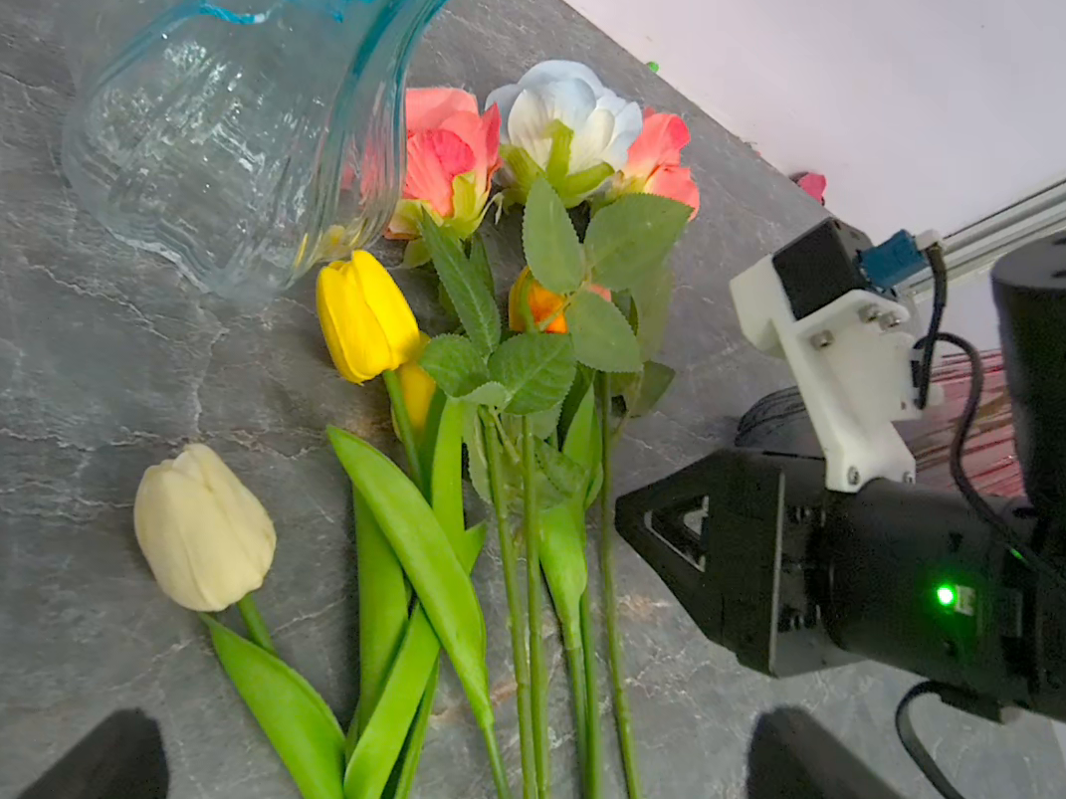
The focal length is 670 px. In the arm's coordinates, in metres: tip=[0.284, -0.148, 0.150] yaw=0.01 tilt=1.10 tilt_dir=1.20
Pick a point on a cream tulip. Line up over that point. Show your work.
Cream tulip: at (202, 524)
Where the gripper would land: (162, 752)
Offset right in the image ≈ -0.009 m (as if seen from straight overhead; perspective puts the point's pixel right of the landing spot)
Offset up in the image ≈ 0.052 m
Image right, in the arm's axes = (cos(yaw), sin(yaw)) = (cos(0.01), sin(0.01)) = (1.000, 0.010)
Image up, in the arm's axes = (-sin(yaw), cos(yaw)) = (-0.010, 1.000)
Move = offset right × image right + offset up × image up = -0.009 × (1.000, 0.010) + 0.052 × (-0.010, 1.000) = (-0.010, 0.052) m
Target = tip + move = (0.284, -0.148) + (-0.010, 0.052) = (0.274, -0.096) m
Length of the move = √((-0.010)² + 0.052²) = 0.053 m
Lined up before moving (within 0.02 m)? 0.053 ≥ 0.02, so no
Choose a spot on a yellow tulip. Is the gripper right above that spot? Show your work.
Yellow tulip: at (368, 320)
Where the gripper would land: (162, 752)
Offset right in the image ≈ 0.034 m
Offset up in the image ≈ 0.127 m
Image right, in the arm's axes = (cos(yaw), sin(yaw)) = (cos(0.01), sin(0.01)) = (1.000, 0.010)
Image up, in the arm's axes = (-sin(yaw), cos(yaw)) = (-0.010, 1.000)
Move = offset right × image right + offset up × image up = 0.034 × (1.000, 0.010) + 0.127 × (-0.010, 1.000) = (0.033, 0.127) m
Target = tip + move = (0.284, -0.148) + (0.033, 0.127) = (0.317, -0.021) m
Length of the move = √(0.033² + 0.127²) = 0.131 m
Lined up (within 0.02 m)? 0.131 ≥ 0.02, so no
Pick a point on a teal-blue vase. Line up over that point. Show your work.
Teal-blue vase: at (242, 31)
Where the gripper would land: (162, 752)
Offset right in the image ≈ -0.039 m (as if seen from straight overhead; perspective puts the point's pixel right of the landing spot)
Offset up in the image ≈ 0.151 m
Image right, in the arm's axes = (cos(yaw), sin(yaw)) = (cos(0.01), sin(0.01)) = (1.000, 0.010)
Image up, in the arm's axes = (-sin(yaw), cos(yaw)) = (-0.010, 1.000)
Move = offset right × image right + offset up × image up = -0.039 × (1.000, 0.010) + 0.151 × (-0.010, 1.000) = (-0.041, 0.151) m
Target = tip + move = (0.284, -0.148) + (-0.041, 0.151) = (0.243, 0.003) m
Length of the move = √((-0.041)² + 0.151²) = 0.156 m
Lined up before moving (within 0.02 m)? 0.156 ≥ 0.02, so no
